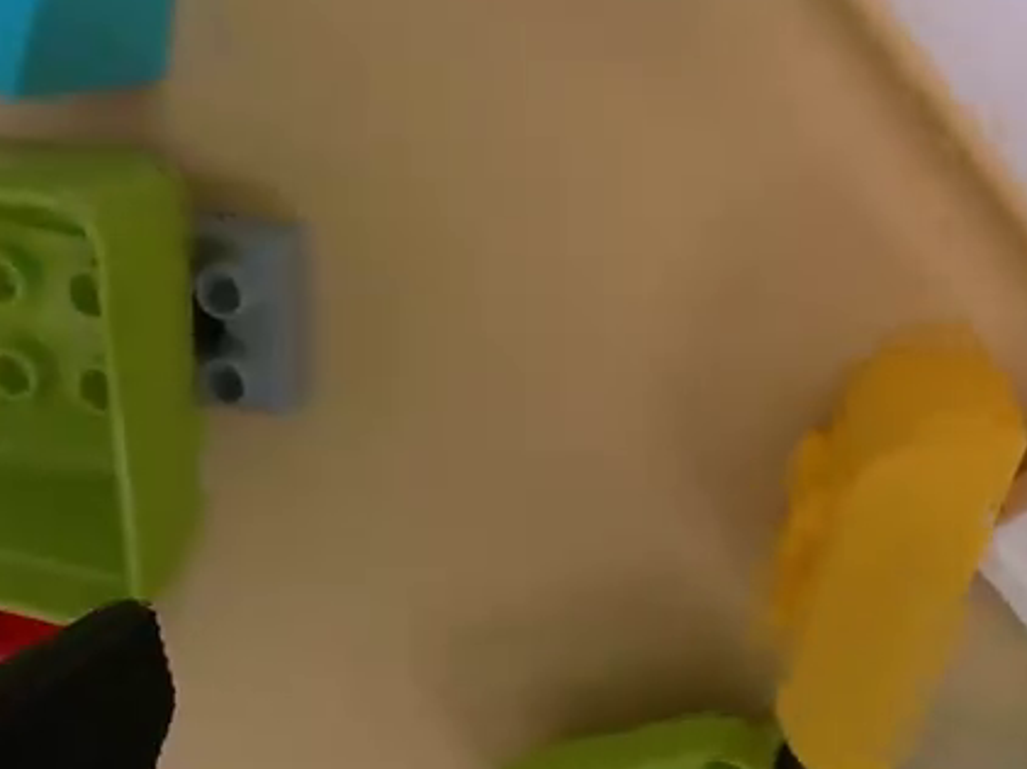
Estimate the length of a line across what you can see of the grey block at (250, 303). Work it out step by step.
Real span ≈ 3.4 cm
Opposite edges: (250, 217), (250, 410)
Span in pixels = 410 − 217 = 193 px
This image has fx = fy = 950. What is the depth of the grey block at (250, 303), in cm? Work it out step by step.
Distance = focal length × real span / span in pixels = 950 × 3.4 / 193 = 16.7 cm
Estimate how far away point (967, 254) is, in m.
0.143
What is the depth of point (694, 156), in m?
0.146
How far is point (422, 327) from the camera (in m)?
0.166
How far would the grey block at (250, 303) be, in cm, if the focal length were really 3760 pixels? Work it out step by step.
Distance = focal length × real span / span in pixels = 3760 × 3.4 / 193 = 66.2 cm
